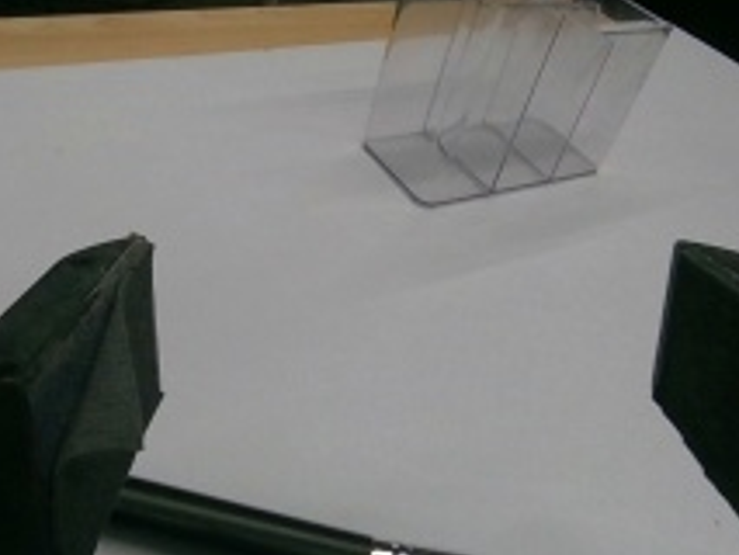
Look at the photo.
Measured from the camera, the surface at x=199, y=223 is 313 mm away.
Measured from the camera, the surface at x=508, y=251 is 350 mm away.
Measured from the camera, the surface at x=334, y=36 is 532 mm away.
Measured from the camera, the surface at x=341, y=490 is 234 mm away.
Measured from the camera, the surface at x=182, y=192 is 326 mm away.
